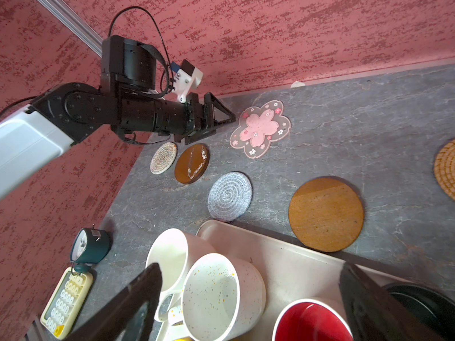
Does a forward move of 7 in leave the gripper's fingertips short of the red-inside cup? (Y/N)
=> N.
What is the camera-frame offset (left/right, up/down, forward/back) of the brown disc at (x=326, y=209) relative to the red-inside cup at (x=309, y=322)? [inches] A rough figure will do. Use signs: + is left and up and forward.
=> [-2, 5, 2]
